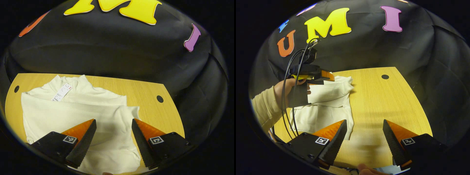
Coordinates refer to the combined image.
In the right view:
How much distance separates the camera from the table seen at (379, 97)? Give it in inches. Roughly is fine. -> 16 inches
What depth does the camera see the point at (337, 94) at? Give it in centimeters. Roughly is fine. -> 44 centimeters
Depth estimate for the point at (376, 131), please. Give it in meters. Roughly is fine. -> 0.26 meters
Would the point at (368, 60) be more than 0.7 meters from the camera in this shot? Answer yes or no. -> No
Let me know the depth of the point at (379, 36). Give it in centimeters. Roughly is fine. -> 42 centimeters
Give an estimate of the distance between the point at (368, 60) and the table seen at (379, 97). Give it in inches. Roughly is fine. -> 15 inches
